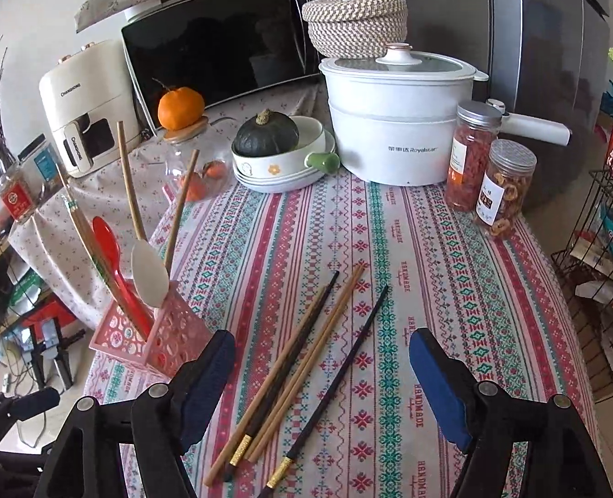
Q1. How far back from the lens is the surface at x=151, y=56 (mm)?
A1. 371 millimeters

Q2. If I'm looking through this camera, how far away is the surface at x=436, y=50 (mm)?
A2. 466 millimeters

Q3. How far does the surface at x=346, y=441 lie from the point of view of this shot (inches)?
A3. 7.4 inches

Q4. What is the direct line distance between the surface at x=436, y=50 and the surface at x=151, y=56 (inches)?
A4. 23.2 inches

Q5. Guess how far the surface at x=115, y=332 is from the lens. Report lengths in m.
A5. 0.206 meters

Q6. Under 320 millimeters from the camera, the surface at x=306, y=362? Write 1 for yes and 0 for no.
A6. 1

